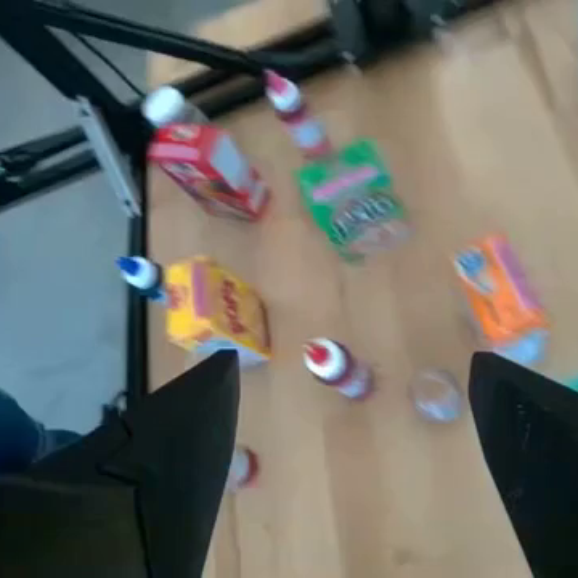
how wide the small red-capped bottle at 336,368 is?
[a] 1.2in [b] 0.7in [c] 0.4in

[a] 1.2in

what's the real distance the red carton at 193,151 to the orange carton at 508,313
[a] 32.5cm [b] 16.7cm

[a] 32.5cm

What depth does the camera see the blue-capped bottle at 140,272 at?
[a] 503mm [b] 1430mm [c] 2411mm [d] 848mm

[a] 503mm

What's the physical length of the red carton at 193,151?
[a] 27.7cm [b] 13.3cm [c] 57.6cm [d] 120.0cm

[b] 13.3cm

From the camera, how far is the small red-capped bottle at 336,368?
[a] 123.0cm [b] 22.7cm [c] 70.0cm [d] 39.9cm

[d] 39.9cm

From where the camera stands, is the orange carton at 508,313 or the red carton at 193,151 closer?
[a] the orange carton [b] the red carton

[a] the orange carton

